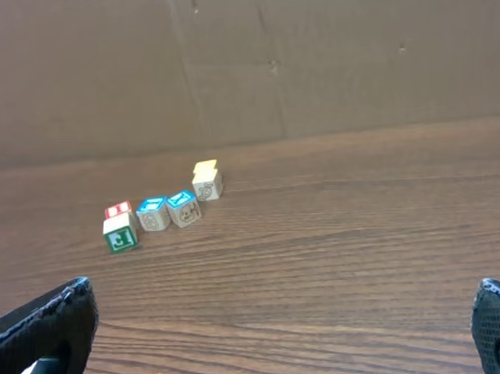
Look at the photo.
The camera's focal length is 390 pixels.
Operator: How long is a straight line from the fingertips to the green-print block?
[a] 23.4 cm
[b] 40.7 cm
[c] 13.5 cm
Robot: [b] 40.7 cm
